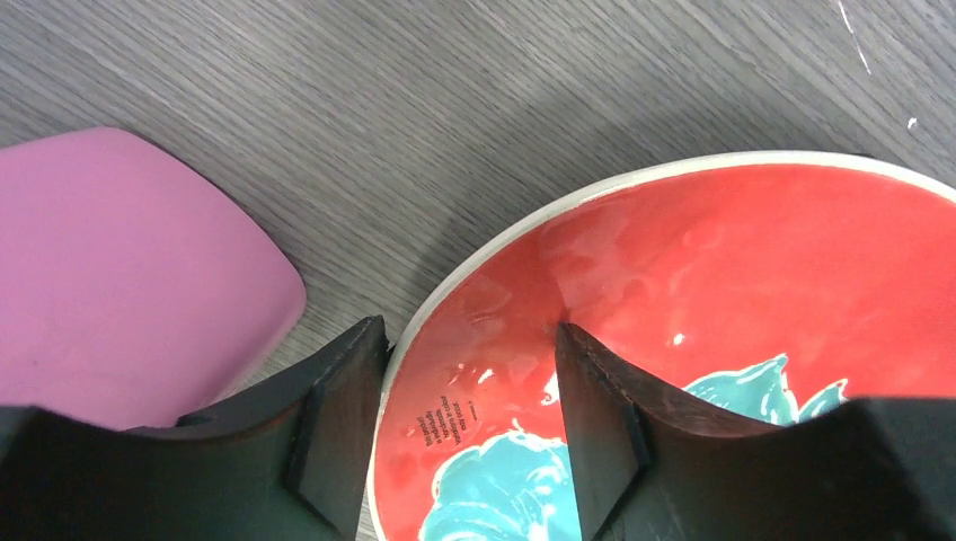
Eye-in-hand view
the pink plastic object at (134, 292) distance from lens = 112 mm
